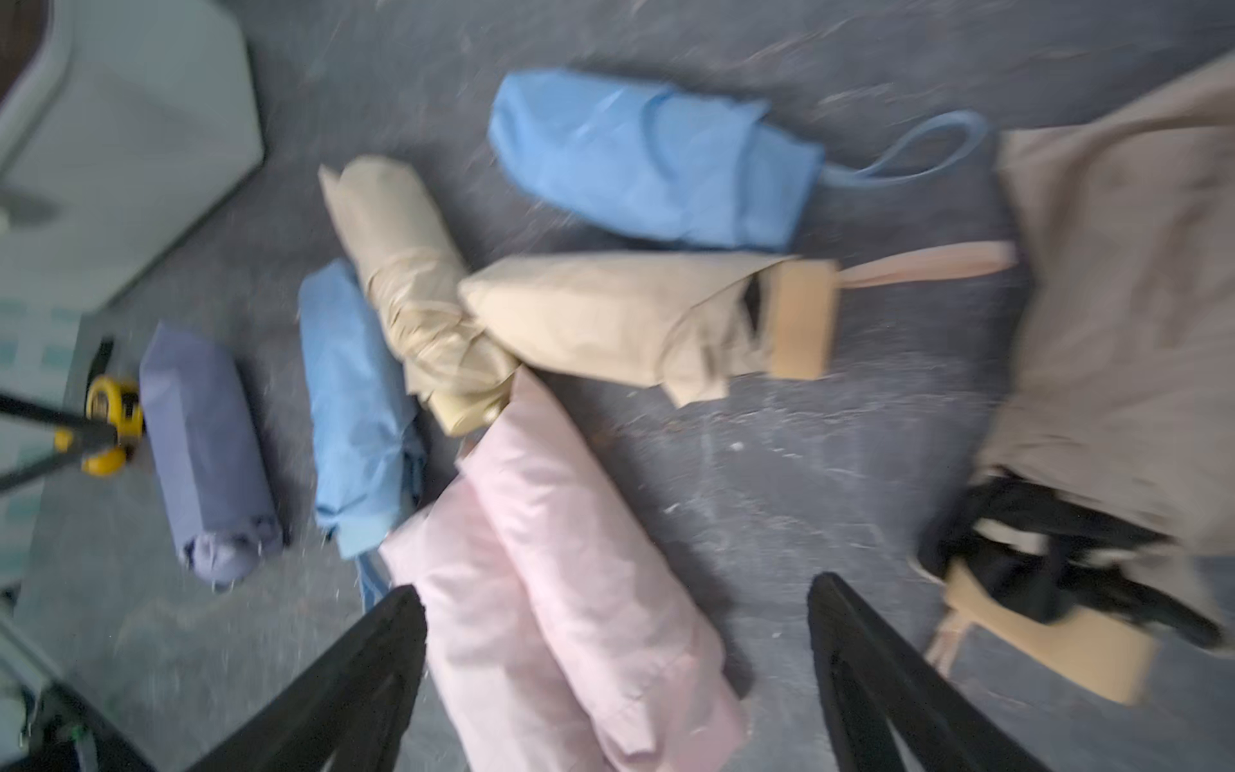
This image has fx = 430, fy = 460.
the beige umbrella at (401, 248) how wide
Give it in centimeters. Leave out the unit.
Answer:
6.0
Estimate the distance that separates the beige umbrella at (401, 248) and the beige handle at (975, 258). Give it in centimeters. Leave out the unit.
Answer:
29.5
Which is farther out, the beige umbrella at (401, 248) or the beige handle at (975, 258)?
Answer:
beige umbrella
